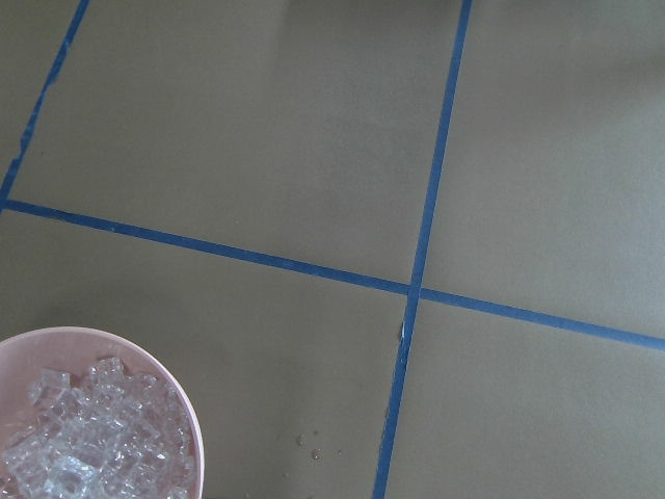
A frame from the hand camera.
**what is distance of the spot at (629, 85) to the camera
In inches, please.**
Its depth is about 20.0 in.

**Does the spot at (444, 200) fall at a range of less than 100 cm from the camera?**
yes

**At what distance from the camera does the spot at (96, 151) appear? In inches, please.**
It's 18.6 in away.

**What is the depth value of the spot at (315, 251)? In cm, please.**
I'd say 45.4 cm.

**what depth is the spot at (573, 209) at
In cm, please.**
Close to 47.2 cm.

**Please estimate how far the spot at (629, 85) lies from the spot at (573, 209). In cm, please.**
About 16.0 cm, straight-line.

